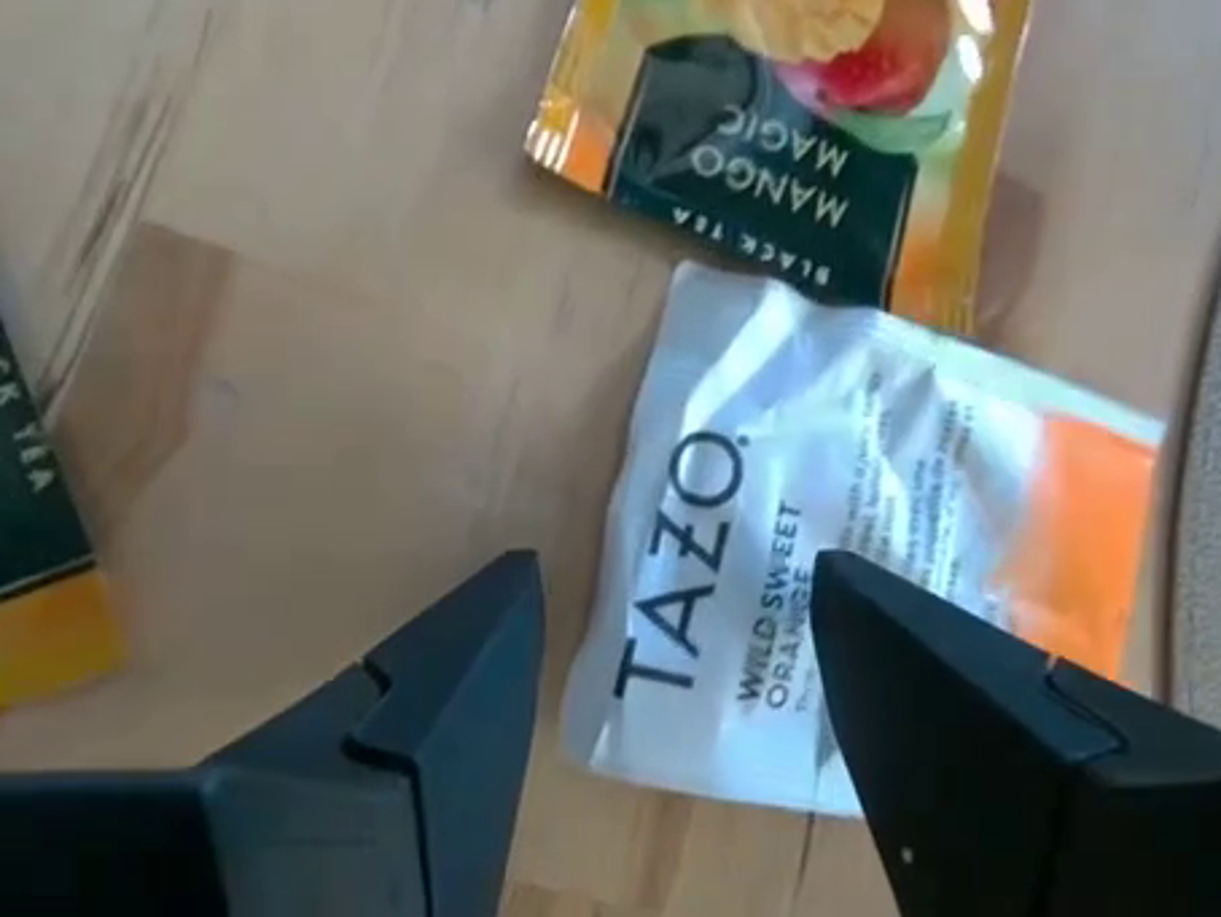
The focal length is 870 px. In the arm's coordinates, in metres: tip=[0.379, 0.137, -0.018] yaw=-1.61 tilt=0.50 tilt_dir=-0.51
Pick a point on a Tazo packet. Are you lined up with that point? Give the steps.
Tazo packet: at (781, 461)
Spot straight below the gripper: (692, 582)
Gap right in the picture ≈ 0.007 m
Gap up in the picture ≈ 0.014 m
Picture right, in the arm's axes = (cos(yaw), sin(yaw)) = (cos(-1.61), sin(-1.61)) = (-0.039, -0.999)
Picture up, in the arm's axes = (-sin(yaw), cos(yaw)) = (0.999, -0.039)
Move = gap right × picture right + gap up × picture up = 0.007 × (-0.039, -0.999) + 0.014 × (0.999, -0.039) = (0.014, -0.008) m
Goal = tip + move = (0.379, 0.137) + (0.014, -0.008) = (0.393, 0.129) m
Distance to move = √(0.014² + (-0.008)²) = 0.016 m
Lined up (within 0.02 m)? 0.016 < 0.02, so yes
